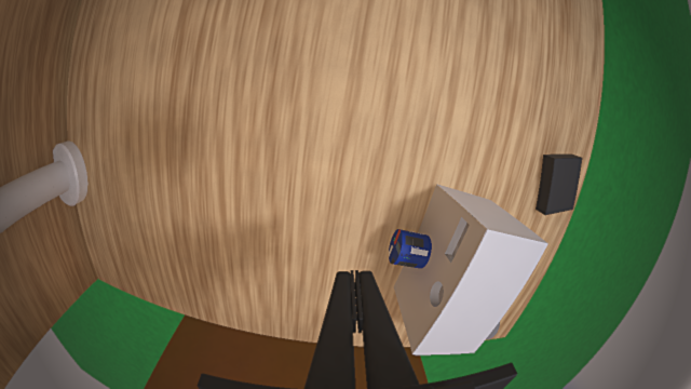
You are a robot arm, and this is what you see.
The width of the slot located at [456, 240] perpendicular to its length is 1.4 centimetres.
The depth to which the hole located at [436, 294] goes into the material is 0.9 centimetres.
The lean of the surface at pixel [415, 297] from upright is 0 deg.
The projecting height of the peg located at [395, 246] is 2.9 centimetres.
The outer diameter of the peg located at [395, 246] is 3.2 centimetres.
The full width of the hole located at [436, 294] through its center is 2.1 centimetres.
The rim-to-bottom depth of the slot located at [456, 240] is 0.7 centimetres.
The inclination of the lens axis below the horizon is 70 deg.
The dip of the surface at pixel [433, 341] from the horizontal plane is 0 deg.
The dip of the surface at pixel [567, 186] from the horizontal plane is 0 deg.
